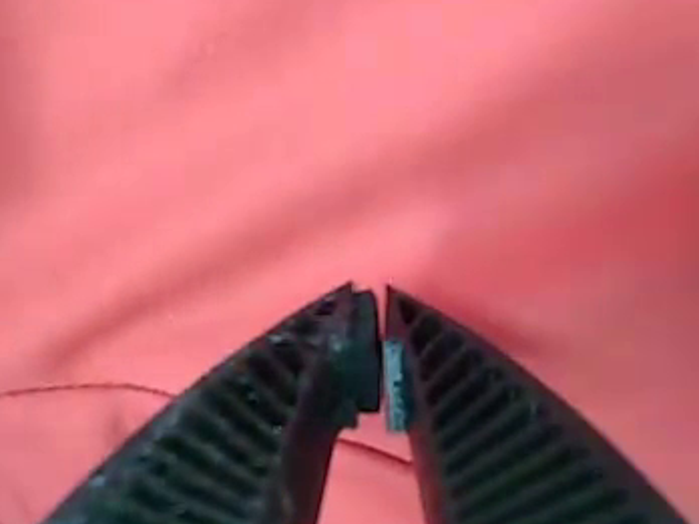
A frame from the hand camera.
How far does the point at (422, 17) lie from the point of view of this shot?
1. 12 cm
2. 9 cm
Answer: 1.
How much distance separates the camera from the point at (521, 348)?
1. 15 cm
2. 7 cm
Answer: 1.
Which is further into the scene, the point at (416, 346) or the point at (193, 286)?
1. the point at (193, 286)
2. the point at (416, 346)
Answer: 1.
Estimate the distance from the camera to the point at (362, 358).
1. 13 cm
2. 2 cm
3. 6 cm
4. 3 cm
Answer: 1.
